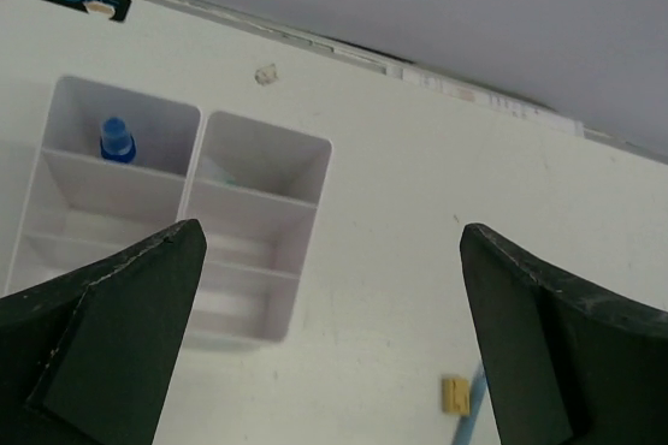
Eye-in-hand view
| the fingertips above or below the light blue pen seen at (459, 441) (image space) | above |
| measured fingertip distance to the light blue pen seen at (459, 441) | 38cm |
